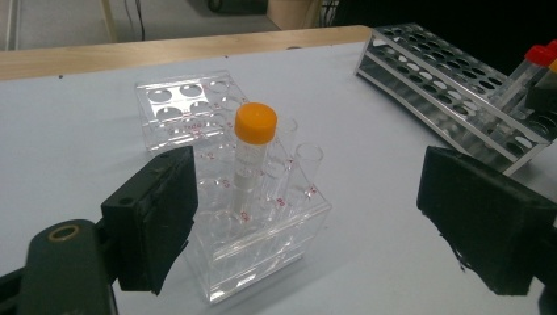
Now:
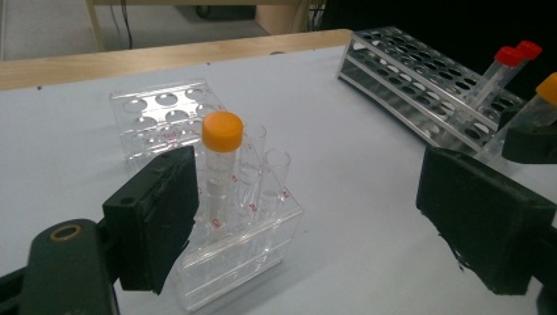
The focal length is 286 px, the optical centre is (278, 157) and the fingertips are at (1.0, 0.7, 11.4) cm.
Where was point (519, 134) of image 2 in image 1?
out of view
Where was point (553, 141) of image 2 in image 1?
out of view
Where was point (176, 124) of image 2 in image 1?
[201, 115]
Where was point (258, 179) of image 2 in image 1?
[284, 173]
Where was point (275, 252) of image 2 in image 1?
[296, 248]
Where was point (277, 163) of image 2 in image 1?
[310, 157]
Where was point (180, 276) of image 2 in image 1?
[203, 269]
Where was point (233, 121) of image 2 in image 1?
[267, 113]
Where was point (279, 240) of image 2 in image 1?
[302, 236]
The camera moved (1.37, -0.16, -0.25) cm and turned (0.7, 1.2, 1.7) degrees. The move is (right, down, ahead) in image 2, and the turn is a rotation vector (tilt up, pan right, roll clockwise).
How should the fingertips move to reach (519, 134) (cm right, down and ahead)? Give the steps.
Match in image 1: out of view, so can't triangulate
Depth ≈ 16.2 cm
Right of the camera = (x - centre x) · depth / focal length = (519 - 278) · 16.2 / 286 = 13.7 cm
Down from the camera = (y - centre y) · depth / focal length = (134 - 157) · 16.2 / 286 = -1.3 cm
Offset = (right, down, depth) - fingertips = (13.7, -1.3, 16.2) - (1.0, 0.7, 11.4) = (12.7, -2.0, 4.8) cm
Between the fingers? no
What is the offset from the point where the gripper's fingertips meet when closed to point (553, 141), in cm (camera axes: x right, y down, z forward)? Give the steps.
Match in image 1: out of view, so can't triangulate
Depth ≈ 15.7 cm
Right of the camera ≈ 15.3 cm
Down from the camera ≈ -0.9 cm
Offset = (right, down, depth) - fingertips = (15.3, -0.9, 15.7) - (1.0, 0.7, 11.4) = (14.3, -1.6, 4.3) cm
Between the fingers? no
